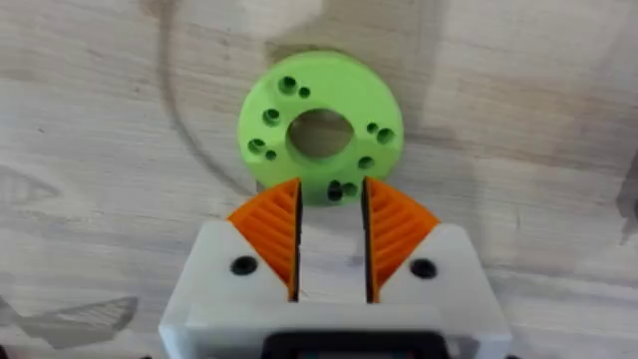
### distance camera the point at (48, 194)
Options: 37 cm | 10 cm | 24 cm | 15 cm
24 cm

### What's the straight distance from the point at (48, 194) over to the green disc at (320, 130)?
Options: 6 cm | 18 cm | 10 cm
18 cm

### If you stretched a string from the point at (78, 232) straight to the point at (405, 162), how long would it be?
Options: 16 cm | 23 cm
23 cm

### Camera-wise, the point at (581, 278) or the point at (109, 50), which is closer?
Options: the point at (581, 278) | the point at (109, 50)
the point at (109, 50)

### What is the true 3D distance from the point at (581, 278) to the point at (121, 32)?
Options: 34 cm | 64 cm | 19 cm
34 cm

